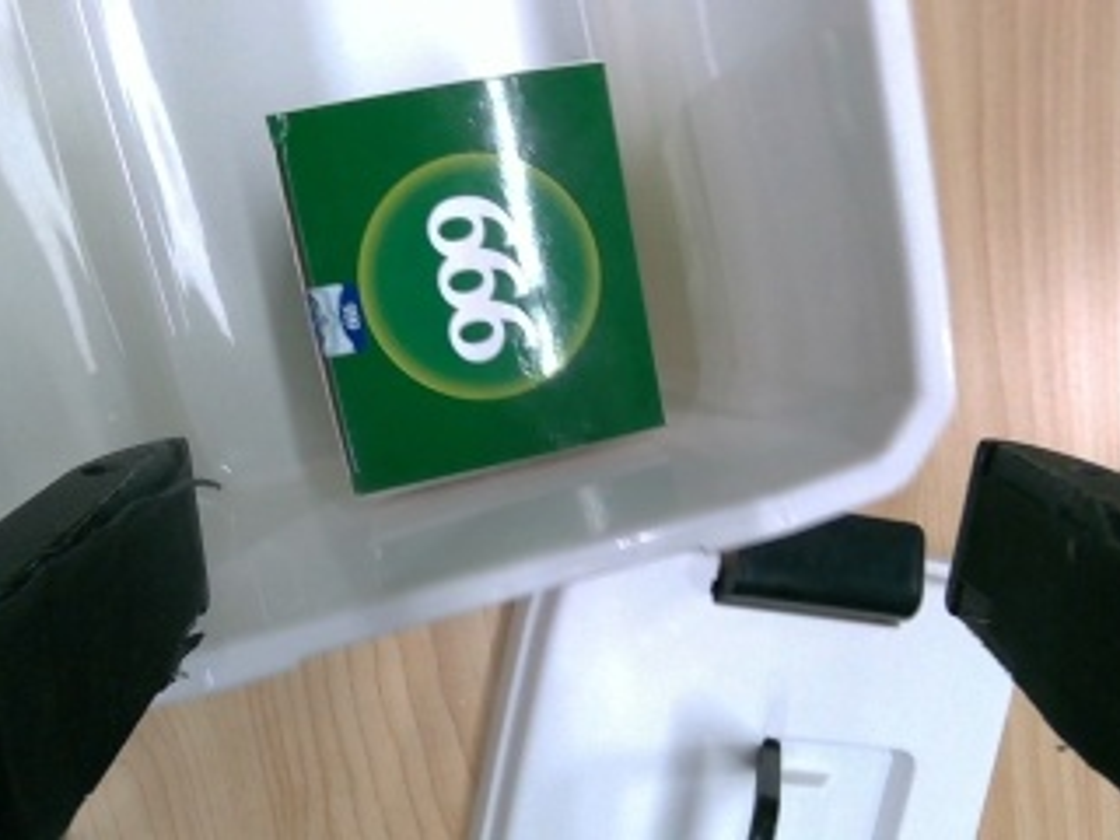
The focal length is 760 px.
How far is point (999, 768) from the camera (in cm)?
30.2
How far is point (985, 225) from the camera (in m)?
0.27
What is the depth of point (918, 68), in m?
0.26
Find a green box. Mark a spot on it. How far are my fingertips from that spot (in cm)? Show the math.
Where the fingertips would meet: pixel (573, 463), depth ~ 11.2 cm
Green box: pixel (456, 180), depth ~ 16.4 cm
Ahead = object depth - fingertip depth = 16.4 - 11.2 = 5.2 cm
Right of the fingertips ~ -2.1 cm
Down from the fingertips ~ -5.8 cm
Total distance = sqrt(ahead**2 + right**2 + down**2) = sqrt(5.2**2 + (-2.1)**2 + (-5.8)**2) = 8.1 cm
